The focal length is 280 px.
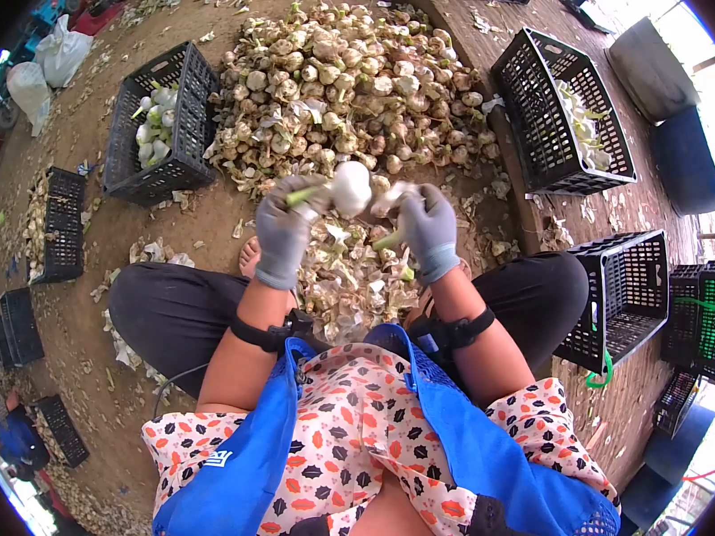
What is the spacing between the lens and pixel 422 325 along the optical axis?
1.179ft

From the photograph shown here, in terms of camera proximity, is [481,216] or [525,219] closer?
[525,219]

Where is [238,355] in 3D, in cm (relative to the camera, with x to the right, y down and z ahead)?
(-14.7, 10.8, 30.6)

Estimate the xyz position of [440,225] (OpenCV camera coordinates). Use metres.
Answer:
(0.102, -0.053, 0.328)

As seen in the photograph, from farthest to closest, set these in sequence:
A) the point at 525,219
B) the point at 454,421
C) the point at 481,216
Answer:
the point at 481,216 > the point at 525,219 > the point at 454,421

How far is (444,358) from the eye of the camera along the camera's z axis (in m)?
0.360

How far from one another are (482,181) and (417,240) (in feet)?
1.904

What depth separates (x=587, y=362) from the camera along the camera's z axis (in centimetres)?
47.8

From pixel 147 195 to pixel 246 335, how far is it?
71.2 cm

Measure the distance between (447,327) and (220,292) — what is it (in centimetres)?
35.0

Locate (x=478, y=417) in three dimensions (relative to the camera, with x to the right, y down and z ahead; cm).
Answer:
(10.4, 12.9, 19.5)

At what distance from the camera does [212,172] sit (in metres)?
0.704

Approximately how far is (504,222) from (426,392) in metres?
0.728

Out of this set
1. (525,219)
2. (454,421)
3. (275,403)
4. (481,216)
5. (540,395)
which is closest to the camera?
(454,421)

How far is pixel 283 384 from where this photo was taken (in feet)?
0.776

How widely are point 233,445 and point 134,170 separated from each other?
910mm

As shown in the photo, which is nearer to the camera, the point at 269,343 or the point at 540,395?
the point at 540,395

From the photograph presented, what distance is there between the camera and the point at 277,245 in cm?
29.2

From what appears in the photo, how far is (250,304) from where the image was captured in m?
0.317

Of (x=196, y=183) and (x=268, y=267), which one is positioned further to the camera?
(x=196, y=183)

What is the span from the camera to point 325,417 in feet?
0.645

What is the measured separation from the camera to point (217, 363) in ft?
0.995

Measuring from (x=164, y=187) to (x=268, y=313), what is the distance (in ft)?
2.157
